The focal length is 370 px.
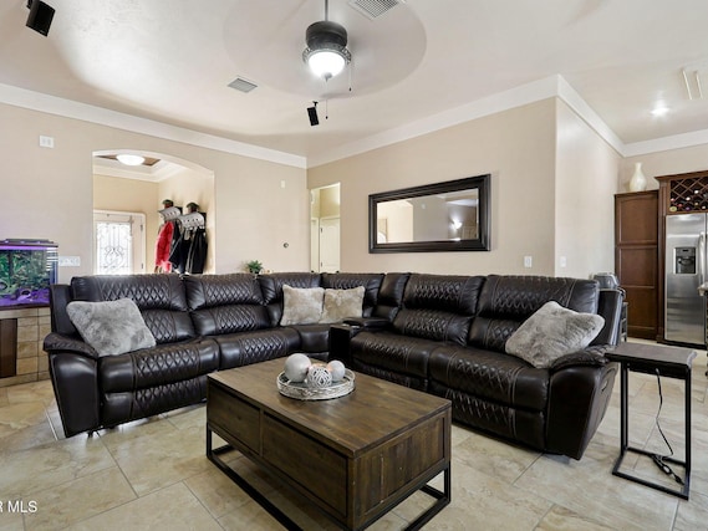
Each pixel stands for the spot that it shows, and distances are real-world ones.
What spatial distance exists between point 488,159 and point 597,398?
9.55 ft

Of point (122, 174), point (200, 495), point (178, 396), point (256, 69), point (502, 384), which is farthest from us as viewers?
point (122, 174)

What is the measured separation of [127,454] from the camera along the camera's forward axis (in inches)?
85.4

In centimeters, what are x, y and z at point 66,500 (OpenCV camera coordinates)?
(-138, 113, 174)

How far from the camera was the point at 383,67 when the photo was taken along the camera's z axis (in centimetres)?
348

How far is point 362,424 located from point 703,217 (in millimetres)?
5671

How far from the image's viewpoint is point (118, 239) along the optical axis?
24.0 feet

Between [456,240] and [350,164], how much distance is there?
2.27 m

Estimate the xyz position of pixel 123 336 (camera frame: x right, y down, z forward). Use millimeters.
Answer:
(-1656, 510, 2625)

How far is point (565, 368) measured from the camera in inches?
81.9

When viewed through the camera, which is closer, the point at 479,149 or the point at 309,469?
the point at 309,469

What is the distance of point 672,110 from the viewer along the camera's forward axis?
14.9ft

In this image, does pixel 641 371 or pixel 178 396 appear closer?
pixel 641 371

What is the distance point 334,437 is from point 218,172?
4928mm

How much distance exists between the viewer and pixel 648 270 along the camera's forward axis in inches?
211

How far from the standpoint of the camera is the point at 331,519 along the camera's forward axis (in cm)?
138

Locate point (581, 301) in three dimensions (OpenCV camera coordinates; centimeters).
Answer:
(158, 25, 259)

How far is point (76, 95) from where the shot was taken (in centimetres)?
396

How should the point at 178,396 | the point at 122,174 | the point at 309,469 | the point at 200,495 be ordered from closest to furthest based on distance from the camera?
the point at 309,469
the point at 200,495
the point at 178,396
the point at 122,174

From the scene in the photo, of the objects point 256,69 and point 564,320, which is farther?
point 256,69

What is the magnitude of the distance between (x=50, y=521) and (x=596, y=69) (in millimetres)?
5114

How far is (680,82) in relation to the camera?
385 cm

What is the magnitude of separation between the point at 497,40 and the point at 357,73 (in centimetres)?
126
